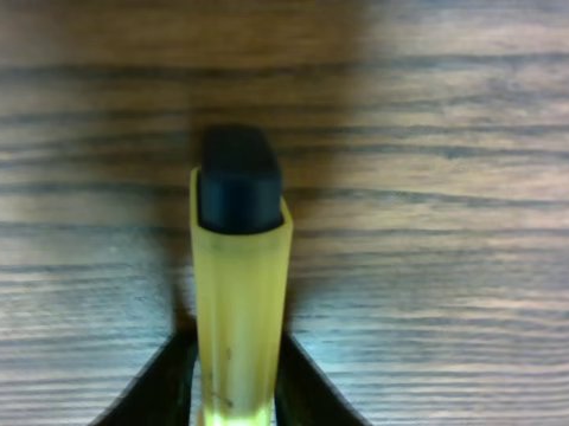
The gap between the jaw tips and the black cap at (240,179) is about 55 millimetres.
